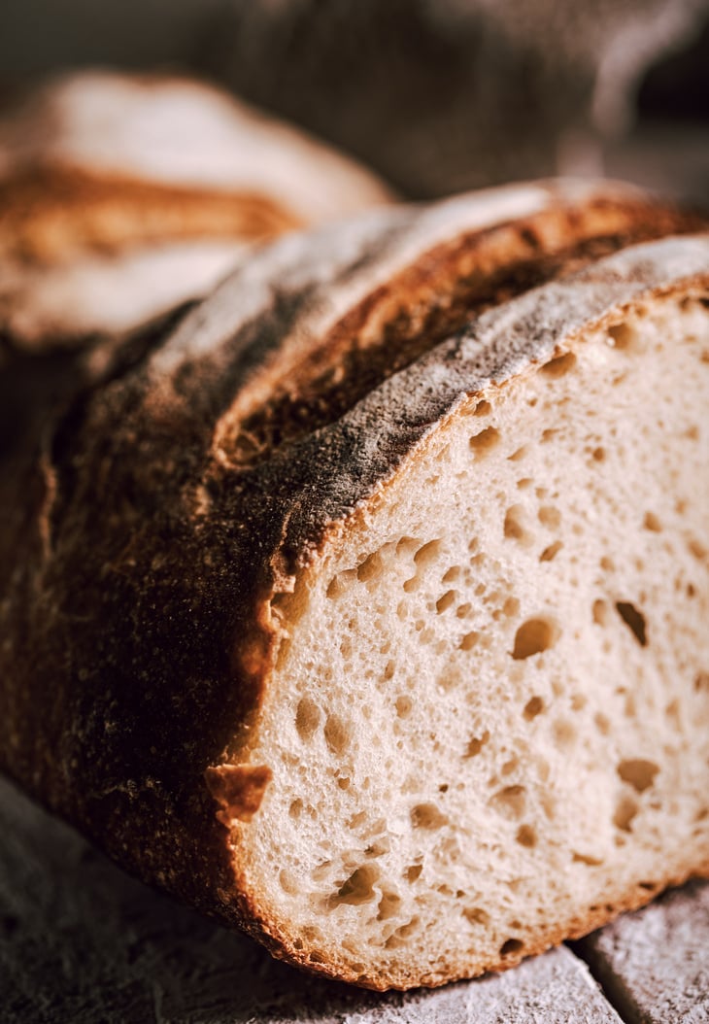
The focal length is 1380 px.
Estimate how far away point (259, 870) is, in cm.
16.1
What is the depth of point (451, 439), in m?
0.167
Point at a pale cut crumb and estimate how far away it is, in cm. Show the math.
Pixel: (500, 674)
Opposite edges: (362, 981), (674, 300)
Apparent span = √((674 - 362)² + (981 - 300)²) = 749 px
Physical span ≈ 9.5 cm
Depth = focal length · physical span / apparent span = 1380 · 9.5 / 749 = 17.5 cm
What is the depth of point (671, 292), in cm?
18.1
